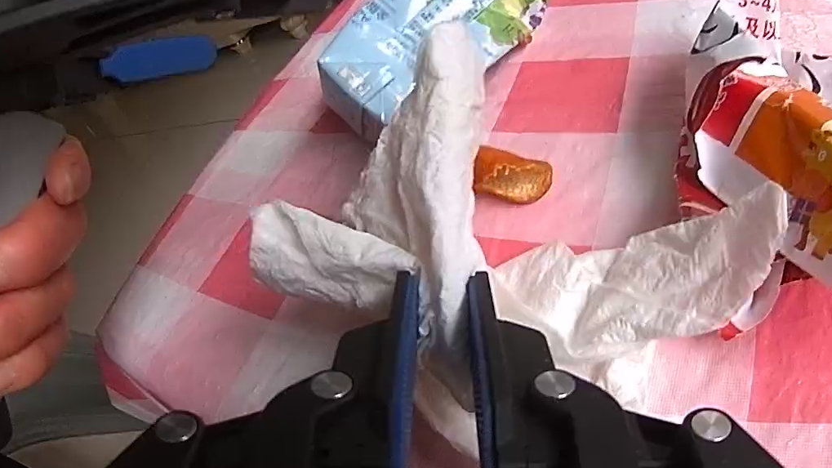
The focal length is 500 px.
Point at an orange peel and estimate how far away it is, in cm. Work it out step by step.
Position in the image: (513, 176)
Edge pixels: (504, 201), (518, 154)
Size in the image = √((518 − 504)² + (201 − 154)²) = 49 px
Real size ≈ 1.8 cm
Depth = focal length × real size ÷ size in the image = 500 × 1.8 ÷ 49 = 18.4 cm
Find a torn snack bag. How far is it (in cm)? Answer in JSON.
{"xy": [803, 150], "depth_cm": 11.2}
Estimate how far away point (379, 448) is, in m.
0.066
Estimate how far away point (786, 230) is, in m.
0.111
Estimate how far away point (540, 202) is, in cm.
18.0
